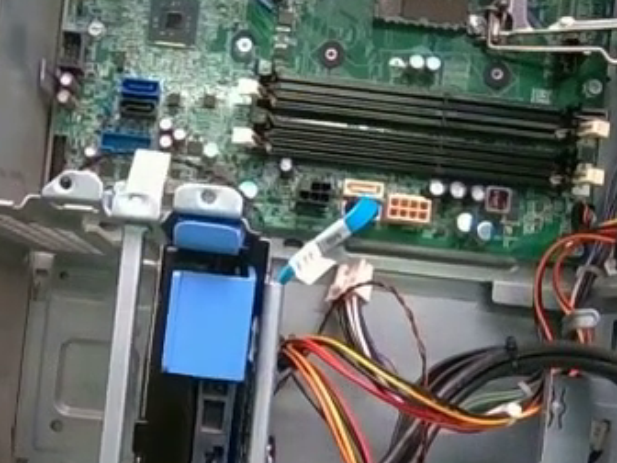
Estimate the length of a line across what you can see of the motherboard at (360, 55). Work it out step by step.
Actual size ≈ 24.6 cm
Edges: (61, 40), (608, 68)
Apparent size = sqrt((608 - 61)^2 + (68 - 40)^2) = 548 px
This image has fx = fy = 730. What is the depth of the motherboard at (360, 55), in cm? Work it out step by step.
Depth = focal length * actual size / apparent size = 730 * 24.6 / 548 = 32.8 cm
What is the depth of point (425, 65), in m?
0.324
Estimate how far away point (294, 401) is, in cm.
34.0
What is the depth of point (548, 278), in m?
0.333
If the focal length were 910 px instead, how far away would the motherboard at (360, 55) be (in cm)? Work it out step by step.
Depth = focal length * actual size / apparent size = 910 * 24.6 / 548 = 40.9 cm
